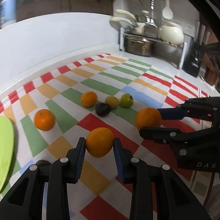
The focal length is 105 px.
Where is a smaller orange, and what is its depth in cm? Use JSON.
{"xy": [99, 142], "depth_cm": 10.8}
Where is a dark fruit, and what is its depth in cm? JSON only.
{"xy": [42, 163], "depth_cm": 11.4}
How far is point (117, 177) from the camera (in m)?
0.121
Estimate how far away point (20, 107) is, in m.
0.230
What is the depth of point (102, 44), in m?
0.487
